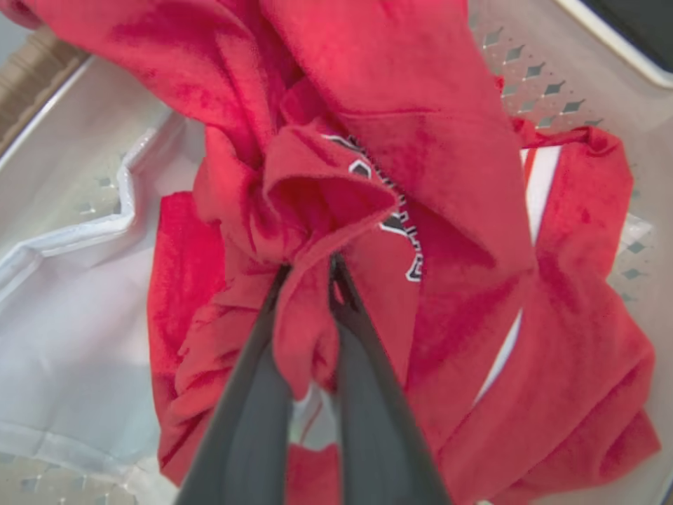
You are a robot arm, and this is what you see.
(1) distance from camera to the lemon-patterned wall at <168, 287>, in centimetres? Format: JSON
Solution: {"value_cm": null}
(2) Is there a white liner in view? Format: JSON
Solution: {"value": true}
